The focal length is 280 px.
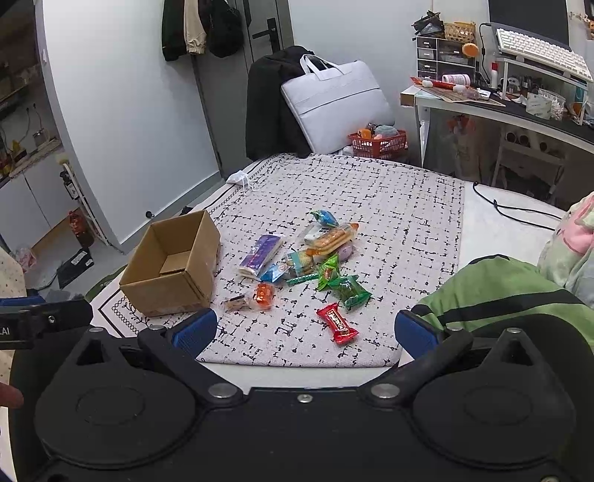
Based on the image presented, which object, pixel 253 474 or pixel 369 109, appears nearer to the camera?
pixel 253 474

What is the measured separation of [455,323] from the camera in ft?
0.97

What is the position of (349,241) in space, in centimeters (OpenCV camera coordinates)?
(8.1, -0.5, 49.8)

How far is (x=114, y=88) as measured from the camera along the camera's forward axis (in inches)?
40.57

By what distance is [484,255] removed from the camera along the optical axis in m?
0.45

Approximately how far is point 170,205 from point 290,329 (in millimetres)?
1489

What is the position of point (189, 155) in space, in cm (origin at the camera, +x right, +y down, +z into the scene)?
(-74.8, -57.8, 161.9)

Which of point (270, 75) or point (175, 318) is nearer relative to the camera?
point (175, 318)

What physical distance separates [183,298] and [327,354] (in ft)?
0.83

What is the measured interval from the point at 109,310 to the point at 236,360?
0.34 m

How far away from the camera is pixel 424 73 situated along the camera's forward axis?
768mm

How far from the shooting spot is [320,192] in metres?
0.69

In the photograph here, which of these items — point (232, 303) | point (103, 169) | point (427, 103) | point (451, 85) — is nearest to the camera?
point (232, 303)

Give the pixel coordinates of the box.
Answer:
[175, 267]

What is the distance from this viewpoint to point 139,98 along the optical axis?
1186mm

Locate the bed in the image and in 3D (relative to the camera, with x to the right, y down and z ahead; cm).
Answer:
[408,230], at (20.9, -2.8, 52.9)

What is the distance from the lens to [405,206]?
58.9cm

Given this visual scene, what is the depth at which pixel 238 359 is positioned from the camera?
1.201 ft

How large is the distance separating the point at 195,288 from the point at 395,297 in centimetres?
32.0
